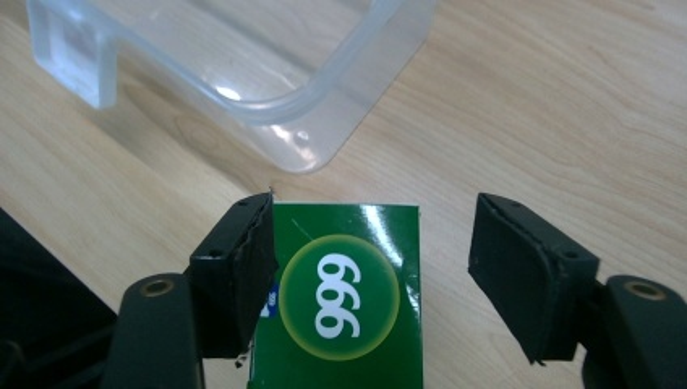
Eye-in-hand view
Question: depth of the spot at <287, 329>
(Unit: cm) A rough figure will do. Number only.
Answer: 15

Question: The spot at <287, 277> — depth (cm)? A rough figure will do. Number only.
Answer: 15

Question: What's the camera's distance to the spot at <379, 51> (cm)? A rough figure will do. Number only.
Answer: 23

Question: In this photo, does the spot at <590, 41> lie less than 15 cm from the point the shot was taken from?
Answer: No

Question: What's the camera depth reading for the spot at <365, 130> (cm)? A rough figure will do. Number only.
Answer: 26

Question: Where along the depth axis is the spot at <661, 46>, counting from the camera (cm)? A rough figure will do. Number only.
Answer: 26

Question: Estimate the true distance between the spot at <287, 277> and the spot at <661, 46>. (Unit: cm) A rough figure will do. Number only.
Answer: 32

